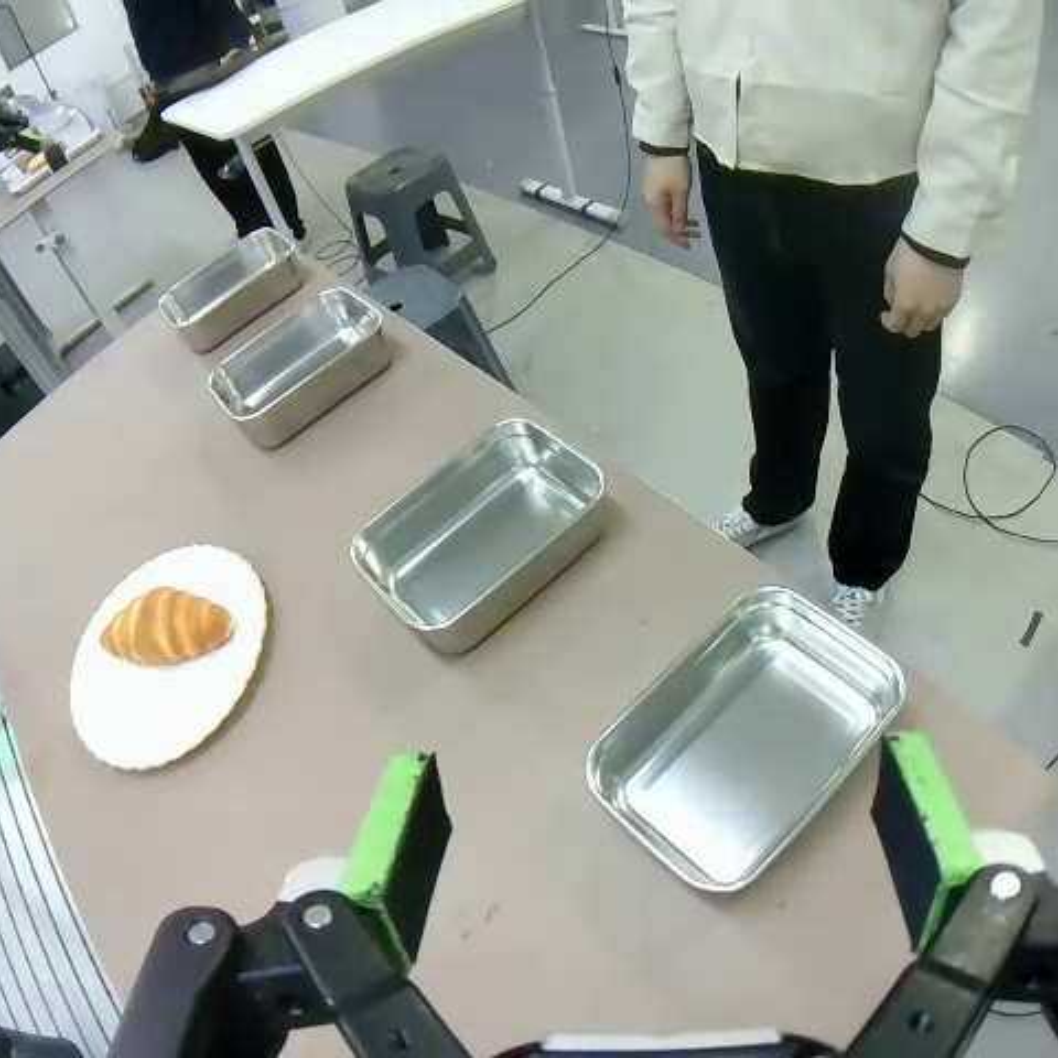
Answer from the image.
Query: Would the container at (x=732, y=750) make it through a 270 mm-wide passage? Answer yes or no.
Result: yes
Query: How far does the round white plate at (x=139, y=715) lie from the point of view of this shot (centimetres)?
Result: ~58 cm
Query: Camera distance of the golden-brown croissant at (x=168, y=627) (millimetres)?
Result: ~607 mm
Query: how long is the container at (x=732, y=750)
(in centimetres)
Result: ~19 cm
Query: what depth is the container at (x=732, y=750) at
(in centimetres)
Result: ~51 cm
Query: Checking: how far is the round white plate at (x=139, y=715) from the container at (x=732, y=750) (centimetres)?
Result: ~49 cm
